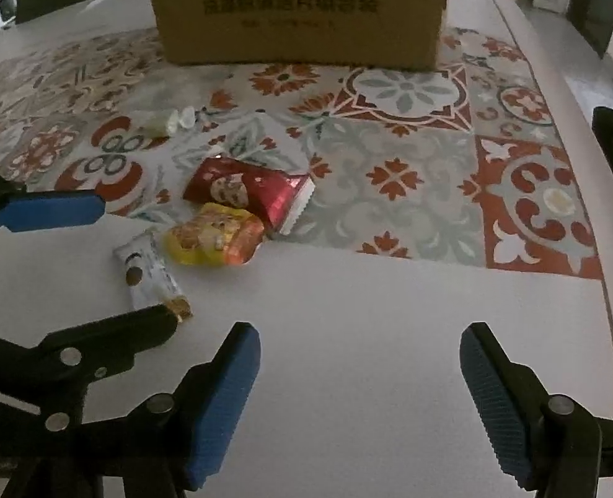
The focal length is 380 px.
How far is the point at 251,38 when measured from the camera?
0.856 feet

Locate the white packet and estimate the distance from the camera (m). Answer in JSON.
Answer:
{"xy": [149, 272], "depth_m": 0.156}

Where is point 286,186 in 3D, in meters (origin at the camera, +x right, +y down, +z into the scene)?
(-0.009, -0.028, 0.172)

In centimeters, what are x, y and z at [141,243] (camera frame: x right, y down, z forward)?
(-7.7, -0.1, 16.6)

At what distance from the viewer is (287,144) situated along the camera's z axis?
0.703 ft

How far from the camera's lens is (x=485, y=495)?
0.10 m

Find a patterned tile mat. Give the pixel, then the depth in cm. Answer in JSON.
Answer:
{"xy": [416, 169], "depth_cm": 19.3}

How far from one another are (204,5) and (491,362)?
0.29 meters

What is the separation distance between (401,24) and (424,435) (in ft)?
0.80

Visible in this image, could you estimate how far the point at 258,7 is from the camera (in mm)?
238

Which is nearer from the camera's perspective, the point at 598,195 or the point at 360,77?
the point at 598,195

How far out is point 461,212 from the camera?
6.78 inches

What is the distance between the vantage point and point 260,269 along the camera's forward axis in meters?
0.17

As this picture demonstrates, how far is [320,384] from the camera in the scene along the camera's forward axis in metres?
0.13

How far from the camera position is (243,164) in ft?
0.59

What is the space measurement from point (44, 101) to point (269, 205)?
1.066ft

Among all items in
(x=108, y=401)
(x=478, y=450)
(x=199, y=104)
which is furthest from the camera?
(x=199, y=104)

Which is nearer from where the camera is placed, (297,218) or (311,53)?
(297,218)

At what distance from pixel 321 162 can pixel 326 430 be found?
5.33 inches
